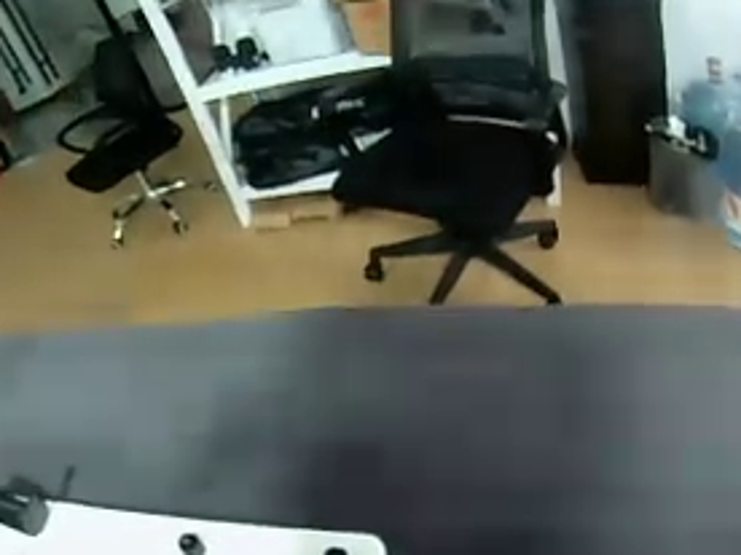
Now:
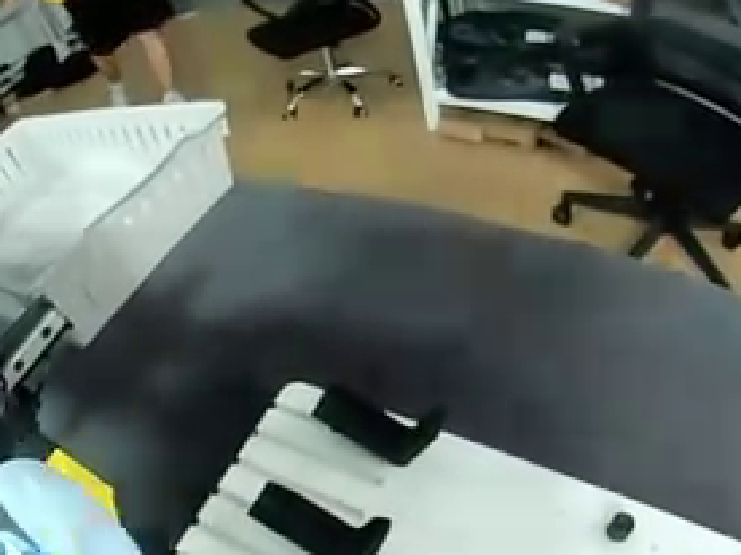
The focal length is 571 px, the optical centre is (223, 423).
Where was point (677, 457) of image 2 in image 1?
[270, 472]
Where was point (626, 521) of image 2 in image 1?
[192, 539]
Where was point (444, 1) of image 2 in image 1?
[232, 100]
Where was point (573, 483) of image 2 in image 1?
[162, 520]
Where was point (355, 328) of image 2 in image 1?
[30, 441]
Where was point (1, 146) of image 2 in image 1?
out of view
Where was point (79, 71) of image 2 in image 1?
out of view
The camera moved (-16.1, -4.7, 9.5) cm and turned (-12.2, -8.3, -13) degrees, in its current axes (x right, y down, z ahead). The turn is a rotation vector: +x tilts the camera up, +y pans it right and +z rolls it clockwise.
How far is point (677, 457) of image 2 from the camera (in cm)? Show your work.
In image 1: (270, 472)
Lens distortion: too large to triangulate
Estimated depth ≈ 22.5 cm
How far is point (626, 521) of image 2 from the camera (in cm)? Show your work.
In image 1: (192, 539)
Lens distortion: too large to triangulate
Estimated depth ≈ 20.6 cm
